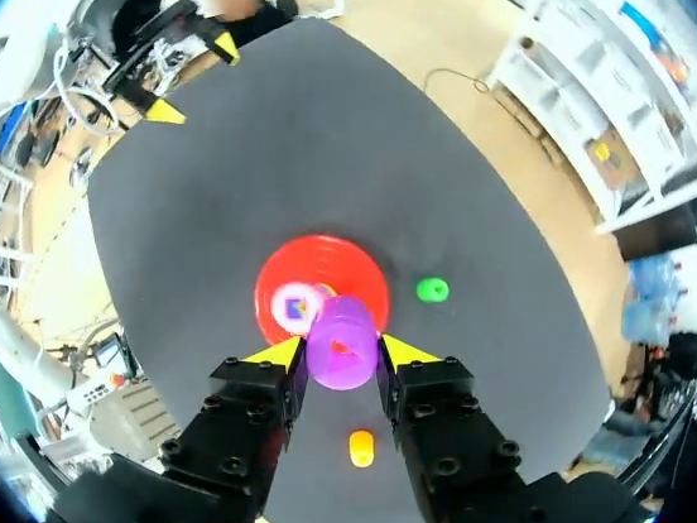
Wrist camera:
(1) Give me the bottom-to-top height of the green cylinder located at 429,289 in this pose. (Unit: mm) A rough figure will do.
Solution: ~52 mm
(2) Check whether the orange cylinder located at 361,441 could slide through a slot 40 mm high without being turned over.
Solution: no
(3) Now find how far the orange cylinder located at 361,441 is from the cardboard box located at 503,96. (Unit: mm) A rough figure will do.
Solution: ~1690 mm
